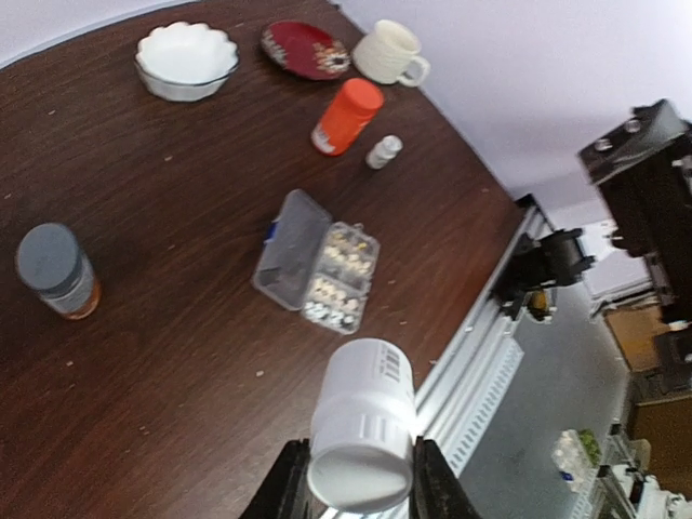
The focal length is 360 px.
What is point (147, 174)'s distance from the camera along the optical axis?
1.177ft

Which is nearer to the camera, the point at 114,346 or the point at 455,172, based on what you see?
the point at 114,346

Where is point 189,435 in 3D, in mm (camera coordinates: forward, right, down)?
(300, -159, 158)

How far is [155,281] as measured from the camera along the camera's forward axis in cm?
33.1

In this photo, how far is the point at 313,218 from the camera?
431 millimetres

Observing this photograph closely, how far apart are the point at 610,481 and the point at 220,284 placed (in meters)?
0.841

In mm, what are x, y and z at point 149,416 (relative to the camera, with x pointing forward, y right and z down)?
(287, -194, 138)

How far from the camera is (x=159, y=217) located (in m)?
0.353

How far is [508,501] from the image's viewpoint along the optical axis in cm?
44.5

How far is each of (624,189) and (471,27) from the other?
1.983ft

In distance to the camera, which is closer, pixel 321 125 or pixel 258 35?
pixel 321 125

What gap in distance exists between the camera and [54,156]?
30.5 centimetres

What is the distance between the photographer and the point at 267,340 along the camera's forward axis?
371 mm

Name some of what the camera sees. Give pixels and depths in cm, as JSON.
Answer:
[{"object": "white bottle", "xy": [362, 415], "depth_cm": 8.9}, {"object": "pills", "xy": [337, 280], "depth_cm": 42.4}]

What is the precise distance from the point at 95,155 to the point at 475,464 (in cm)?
62.4

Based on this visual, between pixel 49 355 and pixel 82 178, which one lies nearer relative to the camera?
pixel 49 355

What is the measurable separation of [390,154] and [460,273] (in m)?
0.206

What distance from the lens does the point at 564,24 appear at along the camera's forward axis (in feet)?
1.551
